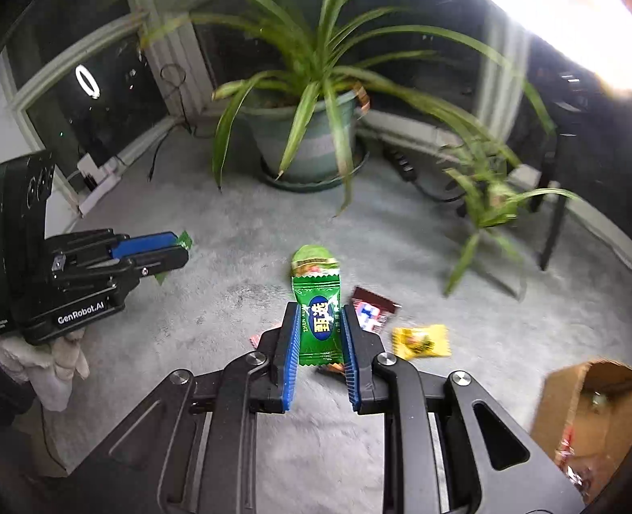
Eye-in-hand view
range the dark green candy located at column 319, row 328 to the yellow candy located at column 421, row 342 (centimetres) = 10.9
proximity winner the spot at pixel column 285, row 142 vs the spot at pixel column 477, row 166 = spot at pixel column 477, row 166
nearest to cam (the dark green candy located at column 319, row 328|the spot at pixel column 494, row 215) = dark green candy located at column 319, row 328
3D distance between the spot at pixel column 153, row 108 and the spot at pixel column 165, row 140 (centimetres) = 13.9
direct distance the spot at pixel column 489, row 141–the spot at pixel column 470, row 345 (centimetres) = 17.6
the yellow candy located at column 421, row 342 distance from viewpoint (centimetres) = 18.2
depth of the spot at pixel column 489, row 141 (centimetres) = 15.4
